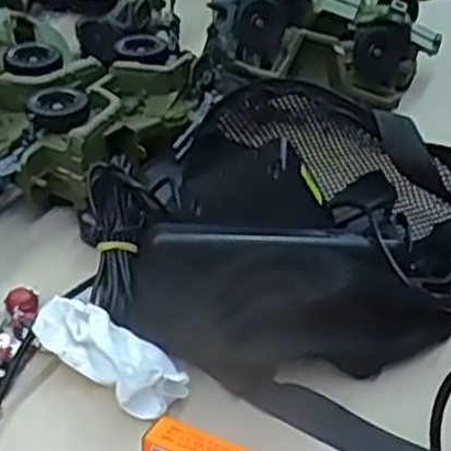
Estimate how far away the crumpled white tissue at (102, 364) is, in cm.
46.8
